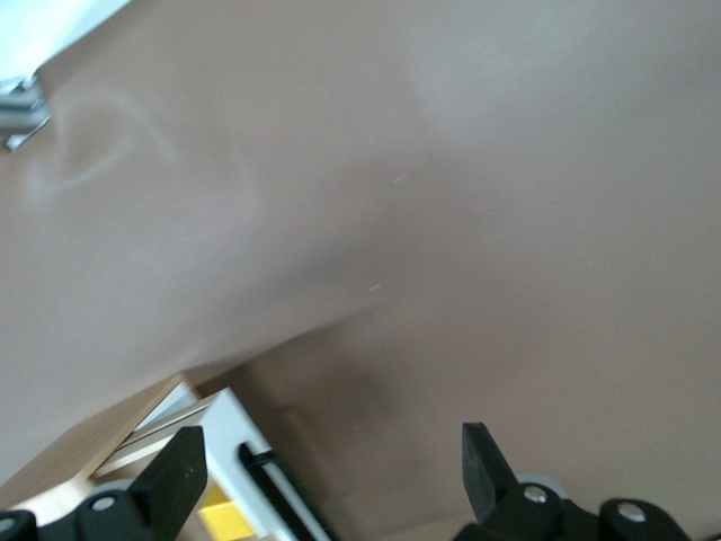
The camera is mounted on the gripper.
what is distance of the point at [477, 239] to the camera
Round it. 20 inches.
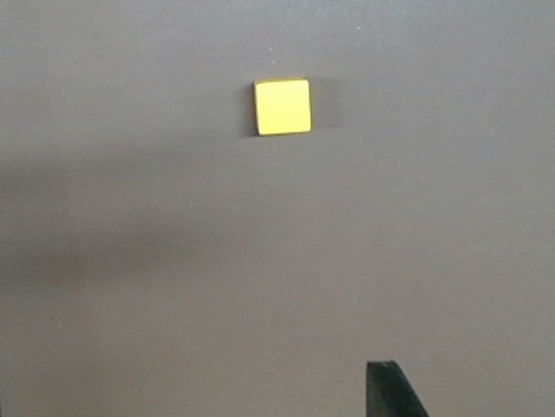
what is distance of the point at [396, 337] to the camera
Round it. 28 inches.
